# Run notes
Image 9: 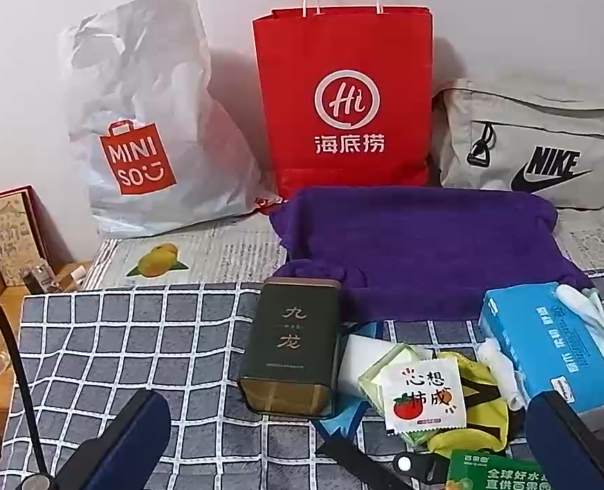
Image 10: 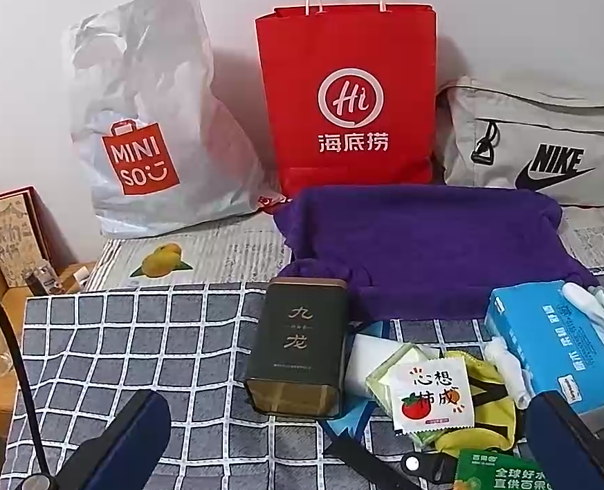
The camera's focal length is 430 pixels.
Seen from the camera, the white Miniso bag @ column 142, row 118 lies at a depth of 47 centimetres.
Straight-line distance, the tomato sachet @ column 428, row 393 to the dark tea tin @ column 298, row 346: 11 centimetres.
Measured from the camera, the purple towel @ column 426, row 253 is 51 centimetres away.
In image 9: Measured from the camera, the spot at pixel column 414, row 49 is 49 centimetres away.
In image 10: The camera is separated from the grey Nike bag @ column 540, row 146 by 53 centimetres.
